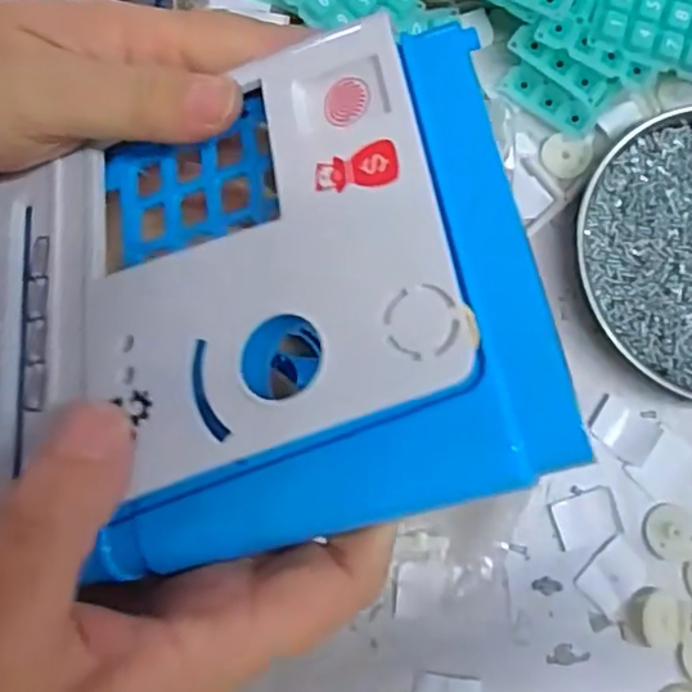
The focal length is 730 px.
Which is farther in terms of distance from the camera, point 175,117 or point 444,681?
point 444,681

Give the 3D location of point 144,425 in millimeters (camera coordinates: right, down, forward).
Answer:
(-49, 18, 187)

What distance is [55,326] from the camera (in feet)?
0.692

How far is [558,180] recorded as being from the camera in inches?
13.38

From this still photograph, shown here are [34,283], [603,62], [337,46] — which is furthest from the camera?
[603,62]

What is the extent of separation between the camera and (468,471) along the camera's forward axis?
0.180 metres

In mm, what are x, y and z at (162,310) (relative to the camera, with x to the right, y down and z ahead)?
(-48, -11, 195)

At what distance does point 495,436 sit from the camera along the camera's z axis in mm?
177

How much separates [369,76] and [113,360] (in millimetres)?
101

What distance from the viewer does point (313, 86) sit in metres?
0.196

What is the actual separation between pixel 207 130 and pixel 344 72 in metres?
0.042

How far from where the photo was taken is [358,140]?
7.37 inches

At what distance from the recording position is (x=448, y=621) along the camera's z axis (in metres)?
0.328

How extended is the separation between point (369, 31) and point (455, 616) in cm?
24.5

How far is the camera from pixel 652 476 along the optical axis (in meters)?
0.332

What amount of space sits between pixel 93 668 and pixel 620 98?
0.310 metres

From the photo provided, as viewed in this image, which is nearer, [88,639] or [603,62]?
[88,639]

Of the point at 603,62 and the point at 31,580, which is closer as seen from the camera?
the point at 31,580

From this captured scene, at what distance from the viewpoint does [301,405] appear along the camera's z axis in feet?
0.574

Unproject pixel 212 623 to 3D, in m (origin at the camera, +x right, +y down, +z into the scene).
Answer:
(-0.030, 0.062, 0.184)

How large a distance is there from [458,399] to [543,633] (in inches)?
7.59

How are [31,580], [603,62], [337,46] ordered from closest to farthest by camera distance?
[31,580] → [337,46] → [603,62]
